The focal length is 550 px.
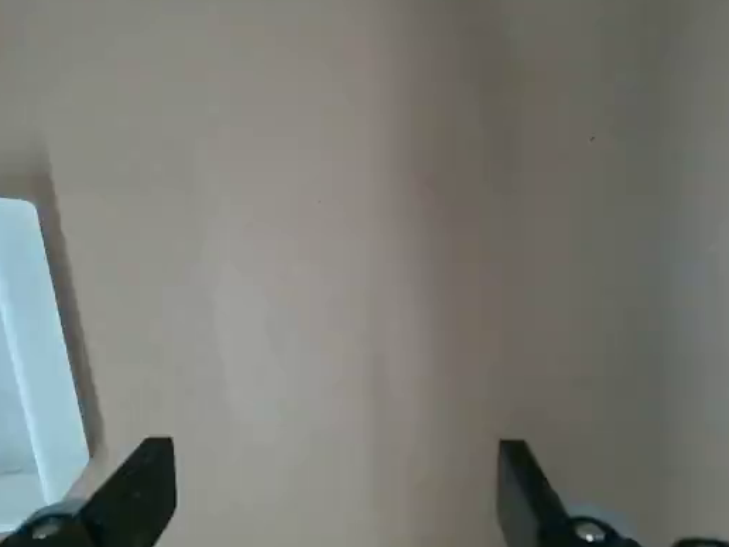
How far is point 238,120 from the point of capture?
22.51 inches

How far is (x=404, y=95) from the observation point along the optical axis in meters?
0.571

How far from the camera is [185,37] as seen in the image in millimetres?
559

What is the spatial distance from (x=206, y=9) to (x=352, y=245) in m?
0.284

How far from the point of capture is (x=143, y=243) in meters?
0.588

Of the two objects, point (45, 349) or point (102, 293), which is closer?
point (45, 349)

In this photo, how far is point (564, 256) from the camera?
1.965 feet

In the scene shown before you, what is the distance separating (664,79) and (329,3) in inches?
14.23

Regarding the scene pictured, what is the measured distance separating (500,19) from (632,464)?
52.1 centimetres

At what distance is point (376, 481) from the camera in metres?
0.632

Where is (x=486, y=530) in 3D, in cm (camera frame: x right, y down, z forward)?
(14.4, 30.3, 64.3)

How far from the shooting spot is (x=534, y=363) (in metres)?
0.616

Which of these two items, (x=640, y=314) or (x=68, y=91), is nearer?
(x=68, y=91)

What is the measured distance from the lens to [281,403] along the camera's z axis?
0.616m

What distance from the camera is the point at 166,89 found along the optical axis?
566 mm

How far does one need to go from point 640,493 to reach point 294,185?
537mm

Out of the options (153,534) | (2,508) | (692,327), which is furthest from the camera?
(692,327)

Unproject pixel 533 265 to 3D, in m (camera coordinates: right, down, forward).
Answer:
(0.185, -0.009, 0.600)

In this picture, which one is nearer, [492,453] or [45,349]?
[45,349]

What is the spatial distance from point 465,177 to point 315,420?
0.316 m

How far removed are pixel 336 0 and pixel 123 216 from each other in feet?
1.041

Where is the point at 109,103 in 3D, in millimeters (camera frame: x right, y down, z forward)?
(-265, -176, 567)

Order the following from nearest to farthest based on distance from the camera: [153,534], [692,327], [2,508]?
1. [153,534]
2. [2,508]
3. [692,327]
